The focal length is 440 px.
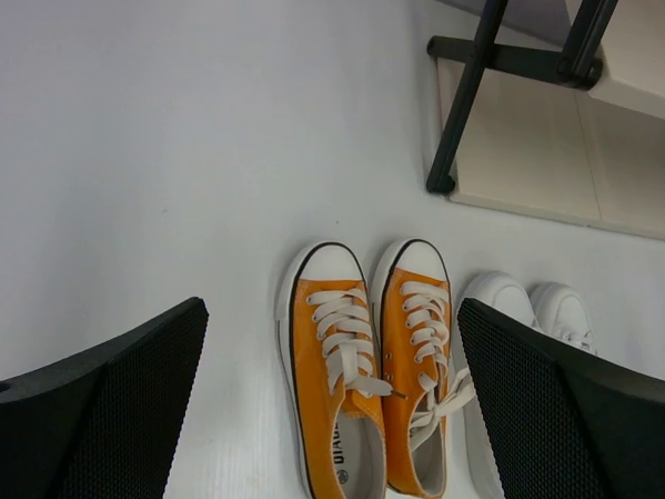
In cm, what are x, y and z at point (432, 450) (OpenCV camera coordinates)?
(9.0, 18.0, 38.4)

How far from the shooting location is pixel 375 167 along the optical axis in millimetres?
518

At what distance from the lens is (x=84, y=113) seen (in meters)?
0.427

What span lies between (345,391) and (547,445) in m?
0.287

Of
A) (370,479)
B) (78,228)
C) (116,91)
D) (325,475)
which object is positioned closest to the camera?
(325,475)

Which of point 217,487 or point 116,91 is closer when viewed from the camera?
point 217,487

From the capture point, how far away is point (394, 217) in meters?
0.504

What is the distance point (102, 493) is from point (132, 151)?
15.81 inches

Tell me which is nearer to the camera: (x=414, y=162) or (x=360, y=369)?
(x=360, y=369)

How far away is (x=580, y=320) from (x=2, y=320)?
1.860 ft

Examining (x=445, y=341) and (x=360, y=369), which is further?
(x=445, y=341)

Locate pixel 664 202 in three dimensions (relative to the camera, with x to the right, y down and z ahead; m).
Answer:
(0.498, -0.070, 0.637)

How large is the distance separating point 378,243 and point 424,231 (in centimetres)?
6.5

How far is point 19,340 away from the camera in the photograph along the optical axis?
1.155 feet

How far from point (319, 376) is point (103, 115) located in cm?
32.8

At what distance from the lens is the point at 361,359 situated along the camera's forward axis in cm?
36.7

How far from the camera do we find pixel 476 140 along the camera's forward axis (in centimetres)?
54.9

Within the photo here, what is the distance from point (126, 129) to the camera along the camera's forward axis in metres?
0.436

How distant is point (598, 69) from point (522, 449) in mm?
341

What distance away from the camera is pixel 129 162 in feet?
1.399

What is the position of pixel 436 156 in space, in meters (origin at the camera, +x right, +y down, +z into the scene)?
(0.123, -0.110, 0.514)

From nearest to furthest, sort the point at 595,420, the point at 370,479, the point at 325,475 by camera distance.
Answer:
the point at 595,420 < the point at 325,475 < the point at 370,479

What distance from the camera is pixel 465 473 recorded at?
0.436m
